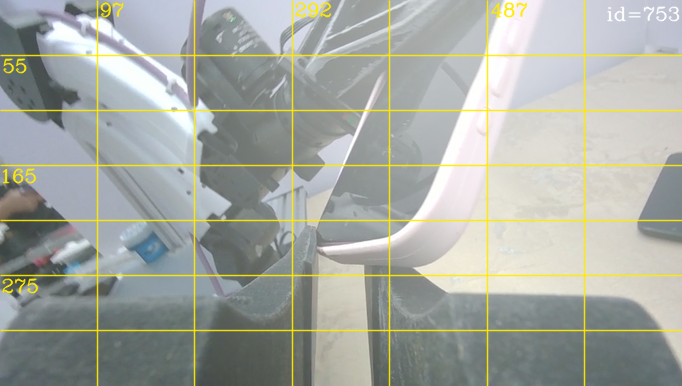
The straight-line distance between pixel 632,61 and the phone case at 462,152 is 774 mm.
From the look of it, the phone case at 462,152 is 80 mm from the camera.
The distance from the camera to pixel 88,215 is 880 mm.
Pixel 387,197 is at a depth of 101 mm.
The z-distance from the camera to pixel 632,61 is 627 mm.
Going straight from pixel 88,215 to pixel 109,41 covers 739 mm.
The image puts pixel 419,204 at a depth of 85 mm.
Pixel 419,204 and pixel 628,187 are 440 mm apart.
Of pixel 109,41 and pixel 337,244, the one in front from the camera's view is pixel 337,244.
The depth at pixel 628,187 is 400 mm.
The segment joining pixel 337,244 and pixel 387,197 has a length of 25 mm.
